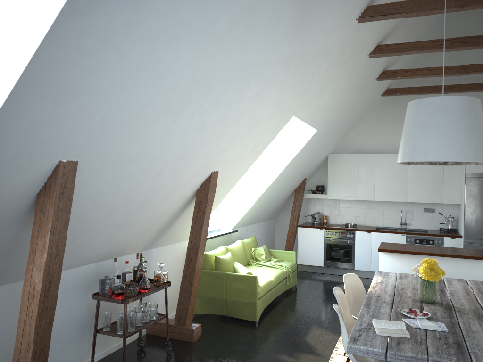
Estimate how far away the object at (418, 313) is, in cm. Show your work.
Edge pixels: (403, 312), (430, 315)
True size ~ 20.5 cm
Size in the image = sqrt((430 - 403)**2 + (315 - 312)**2) = 27 px
Focal length ~ 420 px
Distance = focal length * true size / size in the image = 420 * 20.5 / 27 = 318.9 cm
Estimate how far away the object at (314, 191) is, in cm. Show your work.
Edge pixels: (308, 191), (322, 192)
True size ~ 29.5 cm
Size in the image = sqrt((322 - 308)**2 + (192 - 191)**2) = 14 px
Distance = focal length * true size / size in the image = 420 * 29.5 / 14 = 885.0 cm
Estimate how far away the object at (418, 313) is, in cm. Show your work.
Edge pixels: (401, 311), (431, 315)
True size ~ 22.4 cm
Size in the image = sqrt((431 - 401)**2 + (315 - 311)**2) = 30 px
Distance = focal length * true size / size in the image = 420 * 22.4 / 30 = 313.6 cm
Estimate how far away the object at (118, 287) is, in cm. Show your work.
Edge pixels: (118, 274), (118, 299)
True size ~ 21.5 cm
Size in the image = 299 - 274 = 25 px
Distance = focal length * true size / size in the image = 420 * 21.5 / 25 = 361.2 cm
